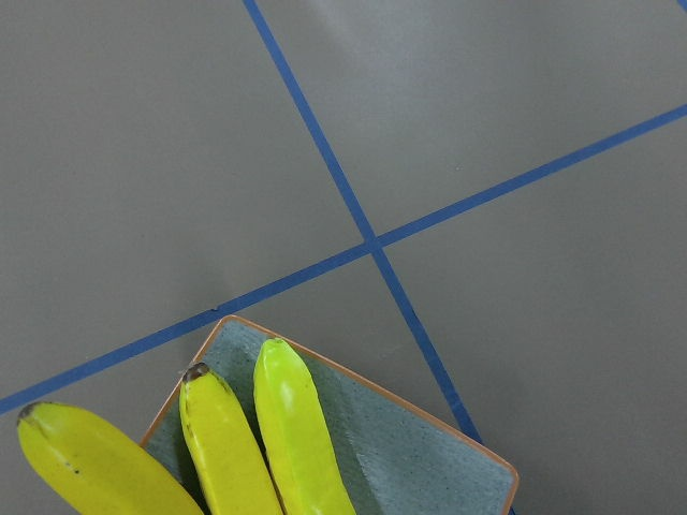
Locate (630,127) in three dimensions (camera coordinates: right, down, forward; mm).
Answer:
(261, -121, 452)

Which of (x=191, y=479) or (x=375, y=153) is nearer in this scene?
(x=191, y=479)

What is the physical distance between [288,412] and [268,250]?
0.149 meters

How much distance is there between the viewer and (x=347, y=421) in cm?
32.2

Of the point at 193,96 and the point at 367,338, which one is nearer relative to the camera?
the point at 367,338

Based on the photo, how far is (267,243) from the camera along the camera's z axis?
403 millimetres

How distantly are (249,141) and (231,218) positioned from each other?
72mm

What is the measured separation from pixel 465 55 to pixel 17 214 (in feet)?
1.352

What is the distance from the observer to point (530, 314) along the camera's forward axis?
397mm

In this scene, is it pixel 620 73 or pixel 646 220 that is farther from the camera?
pixel 620 73

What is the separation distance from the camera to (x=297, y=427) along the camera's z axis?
29.3 centimetres

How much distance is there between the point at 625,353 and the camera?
39.2 centimetres

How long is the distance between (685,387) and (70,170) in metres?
0.523

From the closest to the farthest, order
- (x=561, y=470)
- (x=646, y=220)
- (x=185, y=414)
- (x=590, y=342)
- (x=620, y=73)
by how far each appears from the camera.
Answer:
(x=185, y=414), (x=561, y=470), (x=590, y=342), (x=646, y=220), (x=620, y=73)

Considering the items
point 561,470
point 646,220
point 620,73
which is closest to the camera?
point 561,470

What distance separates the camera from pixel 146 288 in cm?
38.7

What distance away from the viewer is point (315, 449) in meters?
0.294

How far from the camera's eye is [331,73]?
0.453 meters

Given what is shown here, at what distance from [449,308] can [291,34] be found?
0.289 metres

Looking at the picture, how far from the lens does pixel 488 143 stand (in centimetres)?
44.0

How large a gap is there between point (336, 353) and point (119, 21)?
1.188ft

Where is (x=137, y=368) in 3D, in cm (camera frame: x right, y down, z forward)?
(-15.3, 8.1, 37.0)

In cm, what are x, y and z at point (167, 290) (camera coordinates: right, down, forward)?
(-13.7, 2.4, 38.8)
